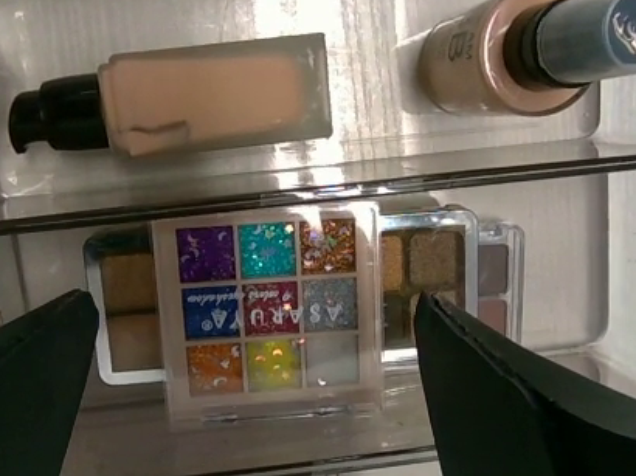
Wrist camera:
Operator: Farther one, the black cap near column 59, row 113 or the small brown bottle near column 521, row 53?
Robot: black cap
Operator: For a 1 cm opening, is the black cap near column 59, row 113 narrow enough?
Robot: nope
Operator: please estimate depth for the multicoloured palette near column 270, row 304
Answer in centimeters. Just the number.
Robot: 19.4
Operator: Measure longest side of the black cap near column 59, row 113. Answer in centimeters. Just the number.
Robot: 3.0
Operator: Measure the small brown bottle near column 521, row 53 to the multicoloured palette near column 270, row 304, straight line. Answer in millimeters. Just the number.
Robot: 102
